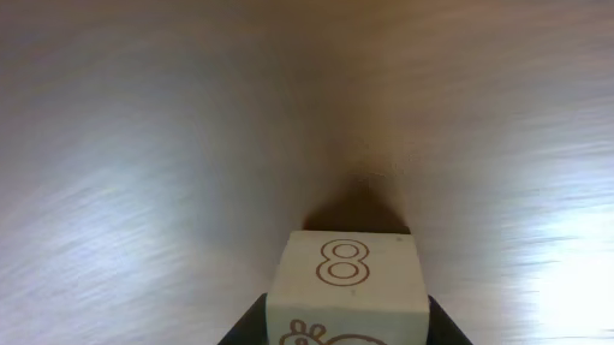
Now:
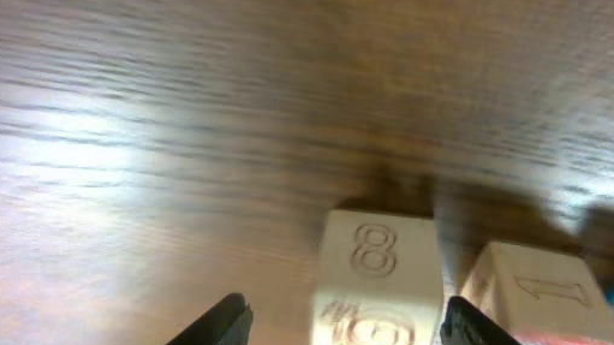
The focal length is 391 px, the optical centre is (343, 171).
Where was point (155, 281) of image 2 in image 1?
out of view
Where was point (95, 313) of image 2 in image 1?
out of view
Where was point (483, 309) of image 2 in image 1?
on the gripper
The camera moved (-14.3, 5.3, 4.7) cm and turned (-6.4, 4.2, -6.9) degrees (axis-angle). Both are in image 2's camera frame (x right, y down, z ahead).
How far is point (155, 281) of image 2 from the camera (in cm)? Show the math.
In image 1: out of view, so can't triangulate
Depth by eye ~ 14.3 cm
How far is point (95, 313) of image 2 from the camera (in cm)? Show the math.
In image 1: out of view, so can't triangulate
Depth by eye ~ 16.0 cm
